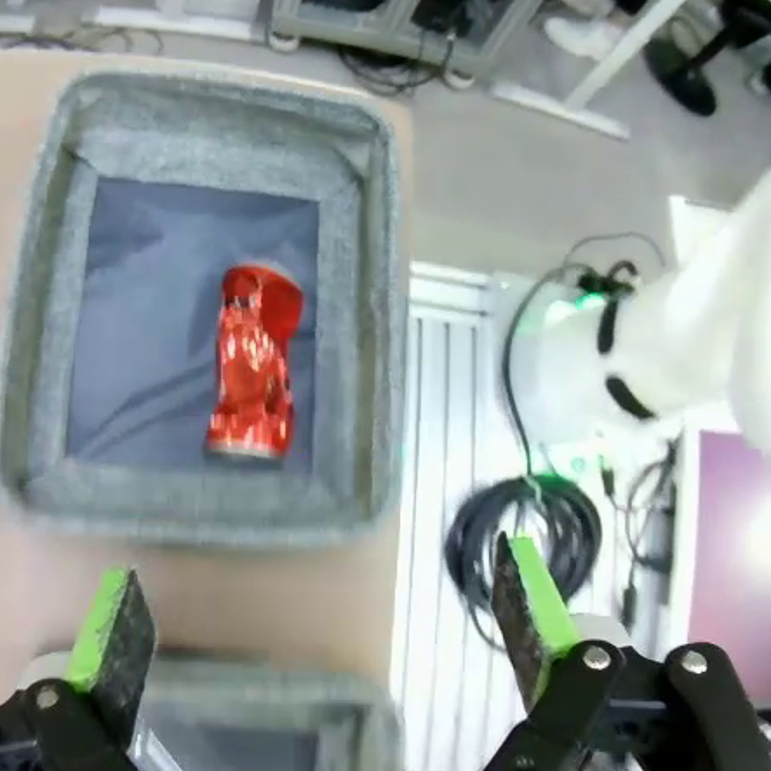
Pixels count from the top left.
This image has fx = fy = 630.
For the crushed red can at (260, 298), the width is 4.2 cm.
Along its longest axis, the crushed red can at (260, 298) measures 11.9 cm.
